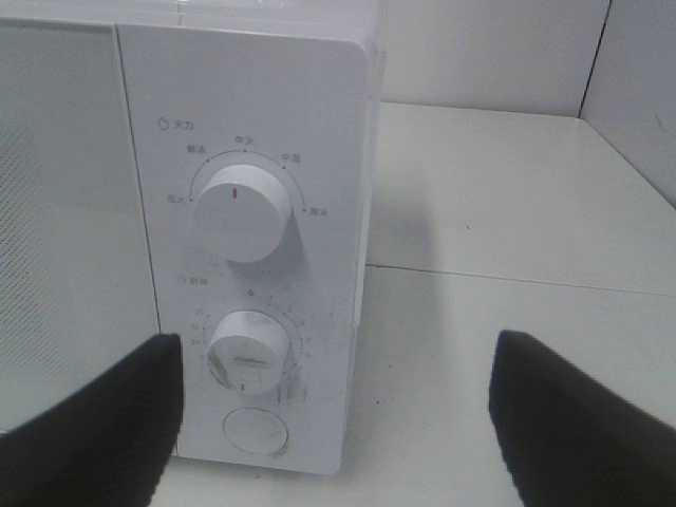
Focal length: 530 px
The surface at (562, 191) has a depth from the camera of 718 mm.
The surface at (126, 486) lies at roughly 90 mm from the camera.
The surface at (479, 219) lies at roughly 629 mm from the camera.
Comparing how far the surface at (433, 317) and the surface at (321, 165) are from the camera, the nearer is the surface at (321, 165).
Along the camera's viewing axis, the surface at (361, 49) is 190 mm out.
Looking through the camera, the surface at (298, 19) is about 209 mm away.
